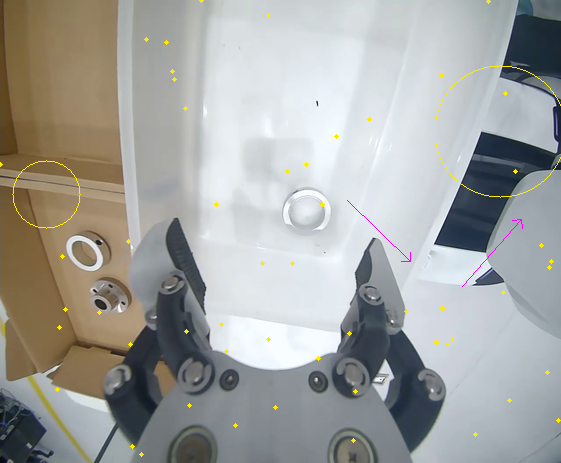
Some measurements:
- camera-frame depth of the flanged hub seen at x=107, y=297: 26.8 cm
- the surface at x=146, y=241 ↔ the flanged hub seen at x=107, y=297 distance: 24.4 cm
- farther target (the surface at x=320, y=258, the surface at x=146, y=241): the surface at x=320, y=258
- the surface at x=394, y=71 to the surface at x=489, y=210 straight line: 61.5 cm
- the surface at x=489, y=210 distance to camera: 53.9 cm
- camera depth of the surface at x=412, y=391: 6.2 cm
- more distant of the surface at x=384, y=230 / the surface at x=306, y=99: the surface at x=384, y=230
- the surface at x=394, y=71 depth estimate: 17.6 cm
